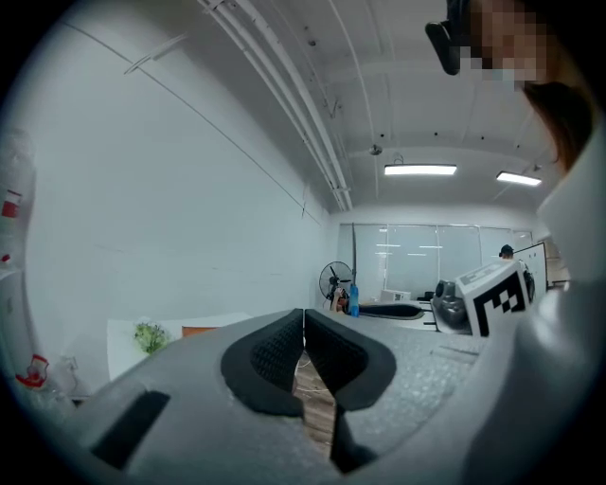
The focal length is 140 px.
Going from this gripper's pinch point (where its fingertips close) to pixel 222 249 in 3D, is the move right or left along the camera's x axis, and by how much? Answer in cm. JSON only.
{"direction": "left", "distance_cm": 66.2}

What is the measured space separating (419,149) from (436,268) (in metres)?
2.425

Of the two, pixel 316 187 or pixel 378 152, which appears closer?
pixel 378 152

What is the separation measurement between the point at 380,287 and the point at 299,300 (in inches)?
67.11

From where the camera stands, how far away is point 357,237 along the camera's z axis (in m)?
3.138

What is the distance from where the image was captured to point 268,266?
5.156 ft

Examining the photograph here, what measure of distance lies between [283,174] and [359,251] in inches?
88.89

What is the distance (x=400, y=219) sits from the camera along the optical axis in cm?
281.5

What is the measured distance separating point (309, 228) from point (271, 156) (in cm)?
133.9

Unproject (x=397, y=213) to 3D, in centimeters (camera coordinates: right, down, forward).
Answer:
(210.1, -61.9, 286.4)

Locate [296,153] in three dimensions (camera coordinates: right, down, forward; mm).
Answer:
(-113, -1392, 2074)

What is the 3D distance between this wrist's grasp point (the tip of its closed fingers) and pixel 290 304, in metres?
2.080

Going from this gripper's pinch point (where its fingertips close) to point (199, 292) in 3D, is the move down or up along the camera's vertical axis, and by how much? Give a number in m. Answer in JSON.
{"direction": "down", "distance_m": 0.319}

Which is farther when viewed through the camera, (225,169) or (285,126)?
(285,126)

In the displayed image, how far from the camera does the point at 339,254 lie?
321.5 cm

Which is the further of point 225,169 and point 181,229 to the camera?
point 225,169

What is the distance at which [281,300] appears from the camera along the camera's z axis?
1791 mm

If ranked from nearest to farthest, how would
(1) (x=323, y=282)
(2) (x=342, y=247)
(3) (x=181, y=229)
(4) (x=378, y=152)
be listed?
(3) (x=181, y=229), (4) (x=378, y=152), (1) (x=323, y=282), (2) (x=342, y=247)

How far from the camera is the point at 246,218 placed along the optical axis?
1282mm

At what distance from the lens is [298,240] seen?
7.172ft

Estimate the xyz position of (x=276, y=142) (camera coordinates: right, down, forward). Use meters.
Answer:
(-0.347, -1.270, 1.613)

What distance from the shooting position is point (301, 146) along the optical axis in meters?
2.198

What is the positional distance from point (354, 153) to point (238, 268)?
3.052 metres

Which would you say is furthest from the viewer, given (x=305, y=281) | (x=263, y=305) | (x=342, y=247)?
(x=342, y=247)

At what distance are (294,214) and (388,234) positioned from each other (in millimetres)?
2145

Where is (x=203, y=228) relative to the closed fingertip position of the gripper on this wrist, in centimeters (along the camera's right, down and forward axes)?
(-73.9, -14.2, 80.0)

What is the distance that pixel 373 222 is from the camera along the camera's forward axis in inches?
120.47
